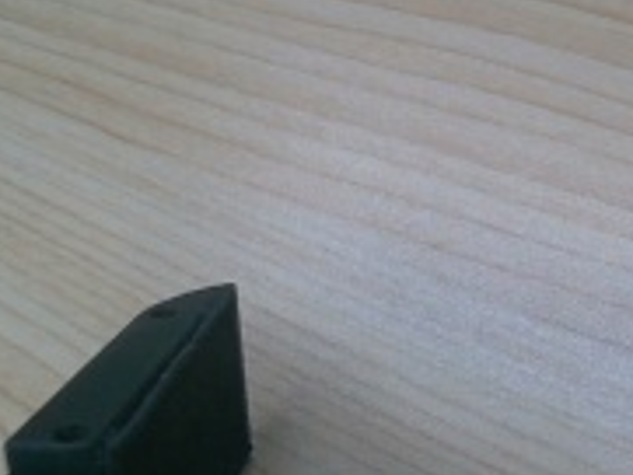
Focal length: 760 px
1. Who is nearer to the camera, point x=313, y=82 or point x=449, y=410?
Point x=449, y=410
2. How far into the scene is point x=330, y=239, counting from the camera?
12.8 cm
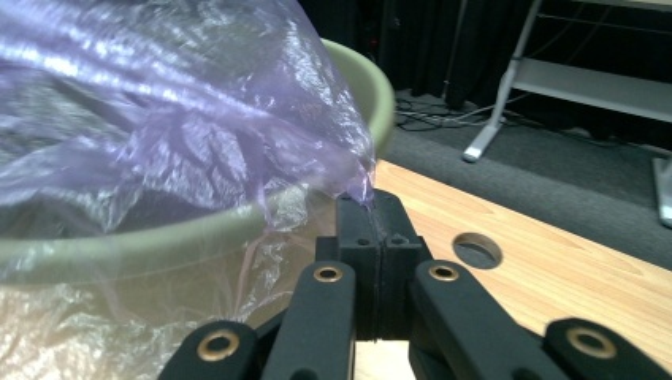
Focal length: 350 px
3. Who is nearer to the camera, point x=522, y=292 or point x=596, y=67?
Point x=522, y=292
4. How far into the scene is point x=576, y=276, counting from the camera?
33.0 cm
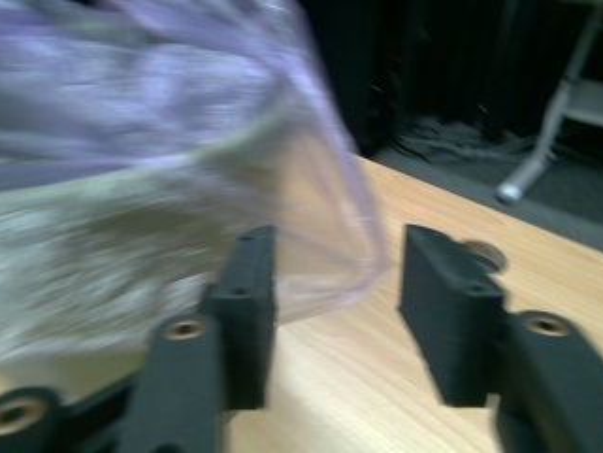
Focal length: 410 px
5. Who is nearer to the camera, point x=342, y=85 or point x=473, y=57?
Point x=342, y=85
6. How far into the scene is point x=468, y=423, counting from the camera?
25.9 cm
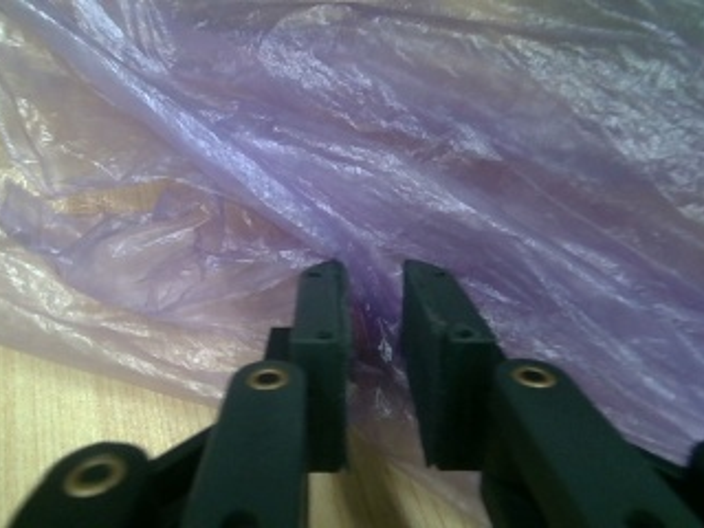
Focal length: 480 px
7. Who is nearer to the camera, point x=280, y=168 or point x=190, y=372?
Point x=190, y=372
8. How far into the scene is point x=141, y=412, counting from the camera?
8.5 cm
